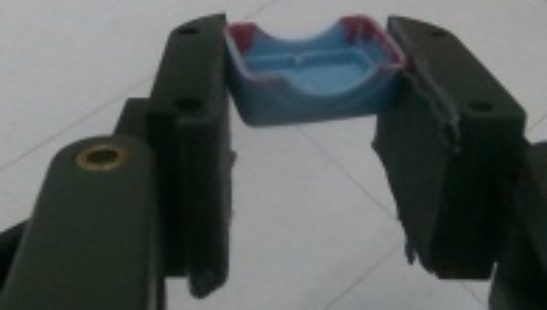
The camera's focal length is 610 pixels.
<question>How far into the scene is the point at (227, 289), counting from the camera? Round it.</question>
<answer>Maybe 0.16 metres.</answer>
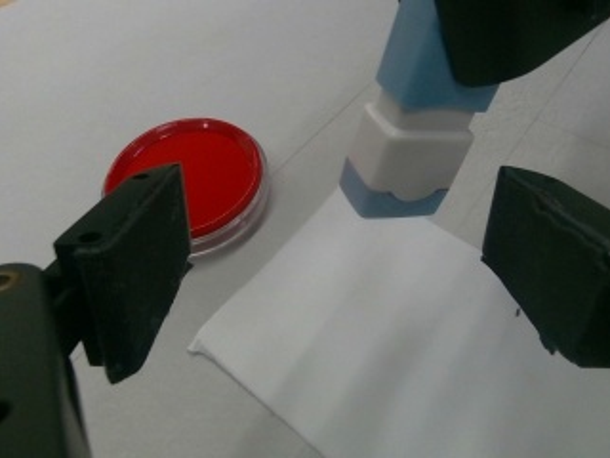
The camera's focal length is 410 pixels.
<question>How far into the scene is the white sheet located at (422, 323), counting from the camera? Round it.</question>
<answer>Maybe 0.16 metres.</answer>
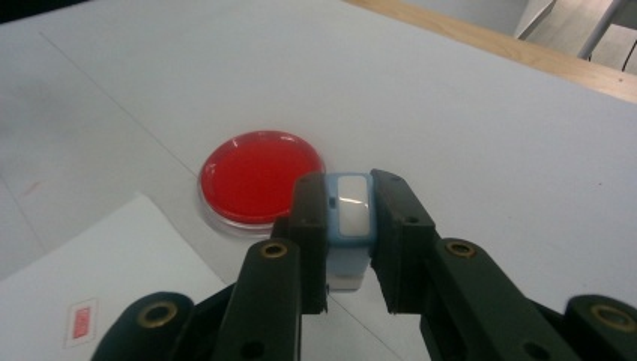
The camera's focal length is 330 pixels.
<question>How far into the scene is the small light-blue stamp located at (350, 218), counting from the camera? Round it.</question>
<answer>Maybe 0.09 metres.</answer>
